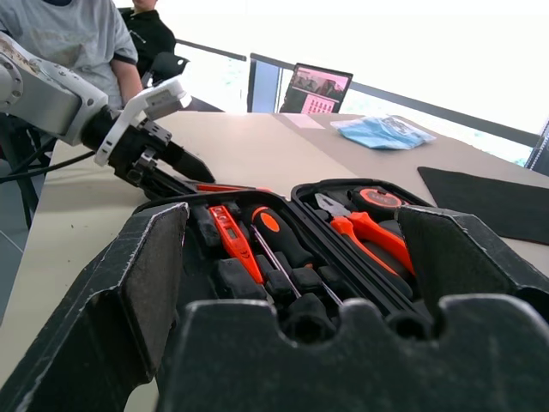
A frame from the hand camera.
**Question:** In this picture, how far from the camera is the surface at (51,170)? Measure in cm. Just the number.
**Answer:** 37.6

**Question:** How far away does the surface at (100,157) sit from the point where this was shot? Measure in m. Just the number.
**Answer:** 0.317

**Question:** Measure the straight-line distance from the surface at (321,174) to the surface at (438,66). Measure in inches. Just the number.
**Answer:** 27.3

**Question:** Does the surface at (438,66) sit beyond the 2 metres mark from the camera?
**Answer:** no

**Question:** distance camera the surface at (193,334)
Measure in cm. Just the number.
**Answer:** 4.7

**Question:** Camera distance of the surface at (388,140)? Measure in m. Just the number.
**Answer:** 0.658

